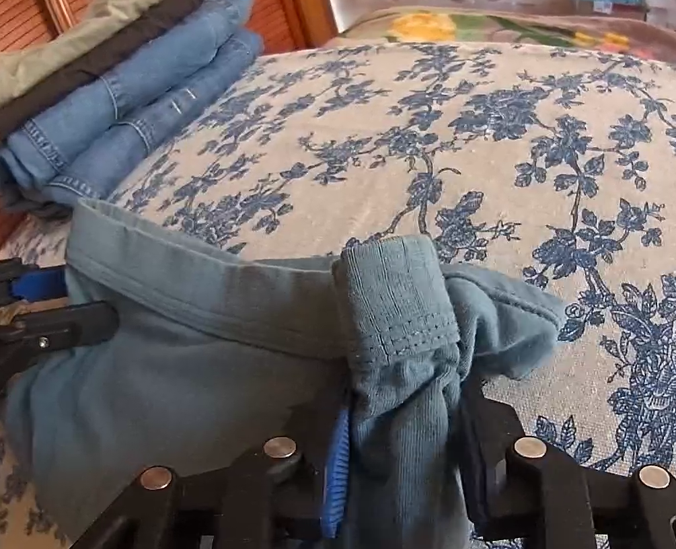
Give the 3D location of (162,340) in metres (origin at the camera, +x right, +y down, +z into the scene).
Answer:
(-0.070, 0.026, 0.153)

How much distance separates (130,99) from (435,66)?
24.4 centimetres

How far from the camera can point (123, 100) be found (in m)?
0.281

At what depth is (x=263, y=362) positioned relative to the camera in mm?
139

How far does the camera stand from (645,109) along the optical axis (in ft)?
0.600

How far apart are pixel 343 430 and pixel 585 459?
2.85 inches

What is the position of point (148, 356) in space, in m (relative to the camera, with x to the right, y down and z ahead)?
(-0.077, 0.033, 0.152)

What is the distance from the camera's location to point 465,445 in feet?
0.267

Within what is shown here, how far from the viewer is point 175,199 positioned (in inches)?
10.20

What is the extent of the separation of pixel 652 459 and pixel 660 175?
13.7cm

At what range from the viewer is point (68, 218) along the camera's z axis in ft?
1.021

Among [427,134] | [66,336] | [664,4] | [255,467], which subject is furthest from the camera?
[664,4]

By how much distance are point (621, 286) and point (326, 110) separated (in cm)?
22.2

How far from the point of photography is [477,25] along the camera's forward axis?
984 millimetres

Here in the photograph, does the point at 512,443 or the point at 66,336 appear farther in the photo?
the point at 66,336

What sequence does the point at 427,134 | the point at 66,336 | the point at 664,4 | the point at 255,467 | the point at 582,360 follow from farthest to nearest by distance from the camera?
the point at 664,4 > the point at 427,134 > the point at 66,336 > the point at 582,360 > the point at 255,467

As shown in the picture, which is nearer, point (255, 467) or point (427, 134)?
point (255, 467)

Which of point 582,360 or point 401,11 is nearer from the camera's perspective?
point 582,360

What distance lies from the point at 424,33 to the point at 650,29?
663 mm

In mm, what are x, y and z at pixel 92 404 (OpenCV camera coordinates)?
(-108, 55, 150)

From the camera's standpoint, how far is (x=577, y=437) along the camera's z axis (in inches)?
3.96

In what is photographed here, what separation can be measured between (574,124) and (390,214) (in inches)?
4.63

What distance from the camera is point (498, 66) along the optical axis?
0.256 metres
